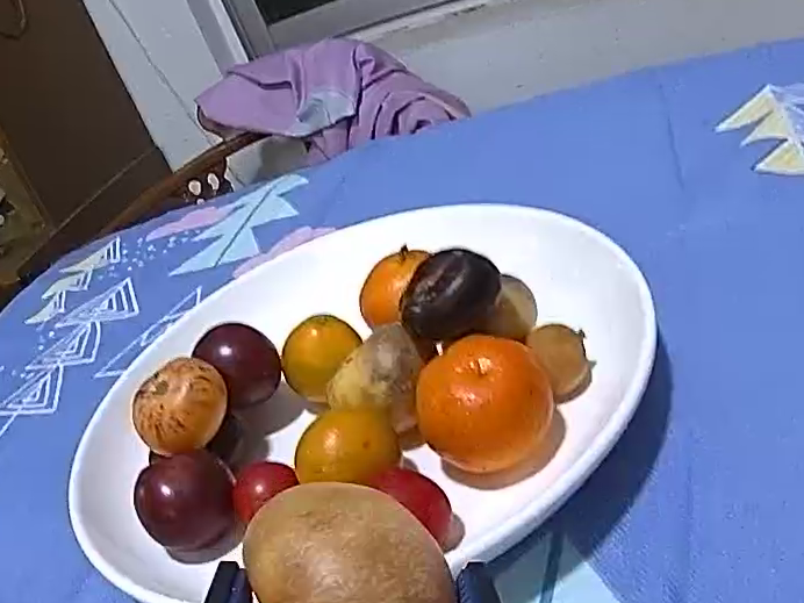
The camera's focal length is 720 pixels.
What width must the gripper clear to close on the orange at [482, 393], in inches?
1.8

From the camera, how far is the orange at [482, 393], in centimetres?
22.9

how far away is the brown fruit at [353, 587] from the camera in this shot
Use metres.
0.107

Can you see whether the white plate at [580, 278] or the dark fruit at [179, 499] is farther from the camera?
white plate

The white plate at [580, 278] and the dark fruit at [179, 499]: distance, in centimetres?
19.1

